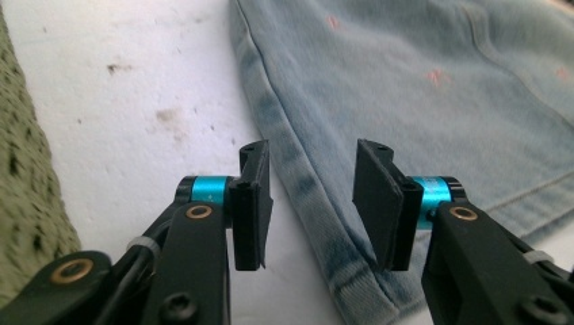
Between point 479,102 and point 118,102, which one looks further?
point 479,102

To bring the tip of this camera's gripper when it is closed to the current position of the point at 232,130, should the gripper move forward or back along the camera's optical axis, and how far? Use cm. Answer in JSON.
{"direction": "forward", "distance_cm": 4.0}

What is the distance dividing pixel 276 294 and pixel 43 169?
0.347 feet

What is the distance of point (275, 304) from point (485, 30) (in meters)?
0.254

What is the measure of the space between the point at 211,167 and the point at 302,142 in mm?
44

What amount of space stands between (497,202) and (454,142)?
40 mm

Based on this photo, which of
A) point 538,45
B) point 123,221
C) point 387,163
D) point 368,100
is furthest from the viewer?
point 538,45

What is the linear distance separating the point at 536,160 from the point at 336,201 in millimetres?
145

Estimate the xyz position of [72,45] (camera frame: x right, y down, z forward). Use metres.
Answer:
(-0.129, -0.070, 0.176)

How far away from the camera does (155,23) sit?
20.2 cm

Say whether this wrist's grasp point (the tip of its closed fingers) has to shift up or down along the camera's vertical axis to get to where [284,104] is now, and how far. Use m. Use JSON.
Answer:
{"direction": "up", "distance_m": 0.038}

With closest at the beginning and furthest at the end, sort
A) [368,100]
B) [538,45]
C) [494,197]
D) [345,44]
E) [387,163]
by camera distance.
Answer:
1. [387,163]
2. [494,197]
3. [368,100]
4. [345,44]
5. [538,45]

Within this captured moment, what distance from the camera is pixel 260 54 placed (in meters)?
0.177

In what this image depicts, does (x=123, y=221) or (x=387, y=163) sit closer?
(x=387, y=163)

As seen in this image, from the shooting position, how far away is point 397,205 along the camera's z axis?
0.248 feet

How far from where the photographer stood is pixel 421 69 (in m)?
0.202

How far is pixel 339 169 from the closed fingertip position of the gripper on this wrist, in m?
0.023

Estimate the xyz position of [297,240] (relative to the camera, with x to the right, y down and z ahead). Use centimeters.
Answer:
(0.4, 3.2, 11.9)

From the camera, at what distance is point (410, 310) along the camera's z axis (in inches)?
3.82

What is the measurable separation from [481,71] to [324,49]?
4.85 inches

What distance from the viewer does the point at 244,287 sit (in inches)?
4.26

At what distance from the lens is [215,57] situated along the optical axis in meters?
0.189

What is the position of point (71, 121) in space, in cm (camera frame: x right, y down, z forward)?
(-10.5, -2.0, 14.2)

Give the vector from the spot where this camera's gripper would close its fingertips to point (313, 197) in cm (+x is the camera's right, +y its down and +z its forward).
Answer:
(0.1, 0.6, 0.3)

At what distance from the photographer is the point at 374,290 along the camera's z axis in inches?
3.76

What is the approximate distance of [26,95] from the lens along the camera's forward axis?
5.68 inches
